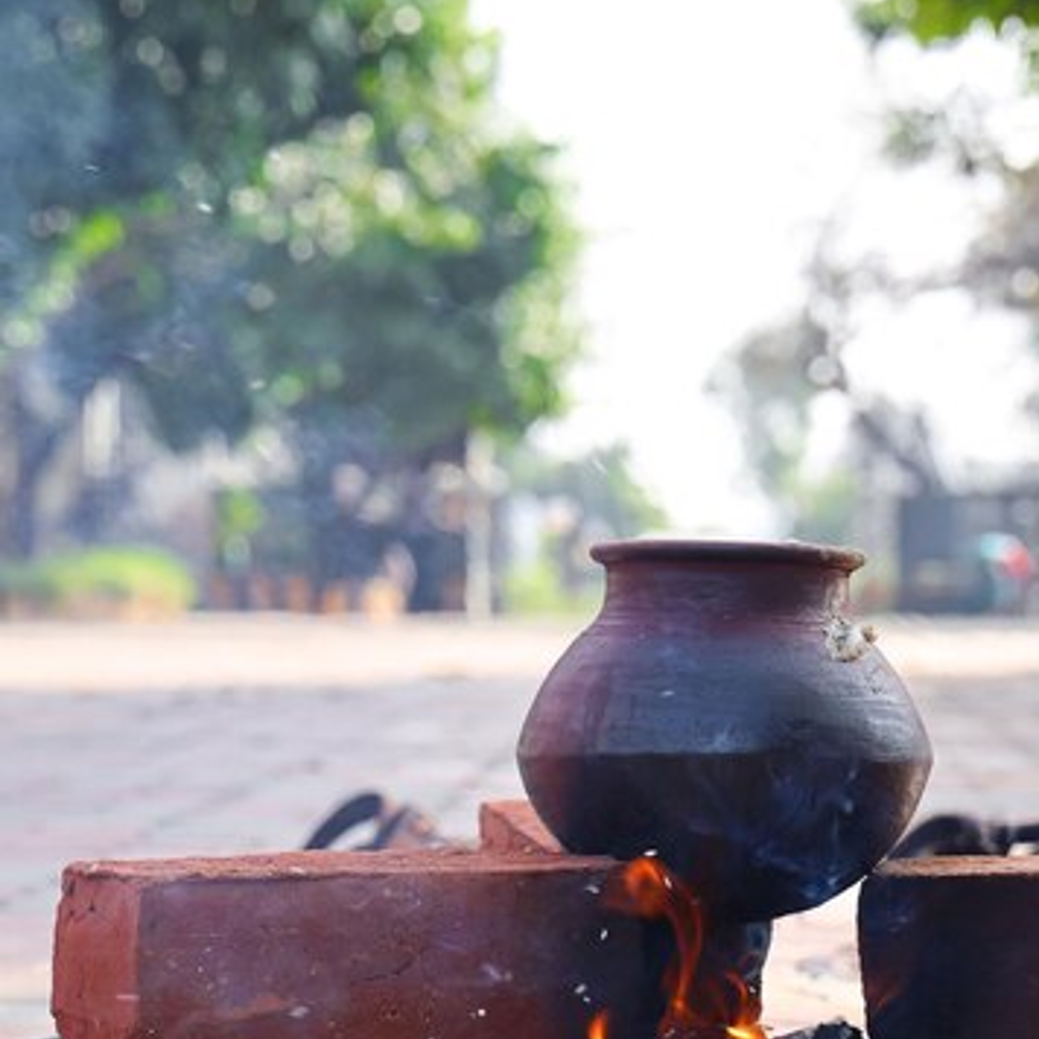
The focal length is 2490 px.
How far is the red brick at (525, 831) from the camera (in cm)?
356.6
